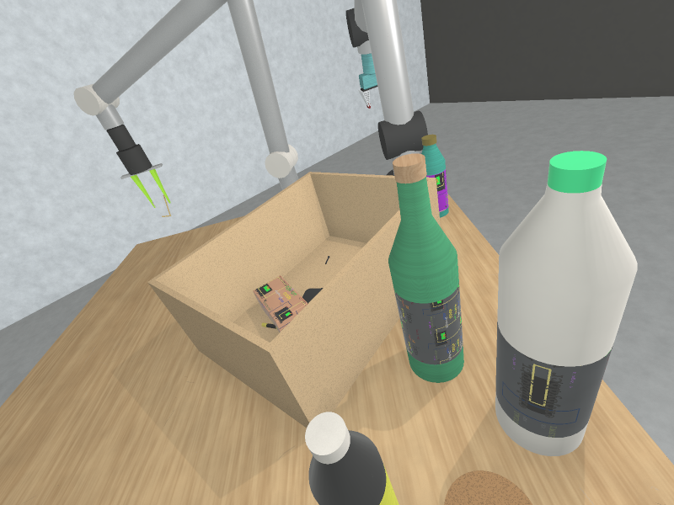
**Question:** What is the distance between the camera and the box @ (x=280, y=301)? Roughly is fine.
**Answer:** About 59 cm

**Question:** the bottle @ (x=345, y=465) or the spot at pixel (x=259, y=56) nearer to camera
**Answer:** The bottle @ (x=345, y=465)

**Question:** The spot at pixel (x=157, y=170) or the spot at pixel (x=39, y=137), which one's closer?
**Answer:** The spot at pixel (x=39, y=137)

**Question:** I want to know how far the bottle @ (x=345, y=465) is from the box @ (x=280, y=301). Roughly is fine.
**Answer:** About 37 cm

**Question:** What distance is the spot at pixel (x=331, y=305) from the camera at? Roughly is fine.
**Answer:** About 40 cm

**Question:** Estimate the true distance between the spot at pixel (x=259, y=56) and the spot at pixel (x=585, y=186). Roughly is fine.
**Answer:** About 69 cm

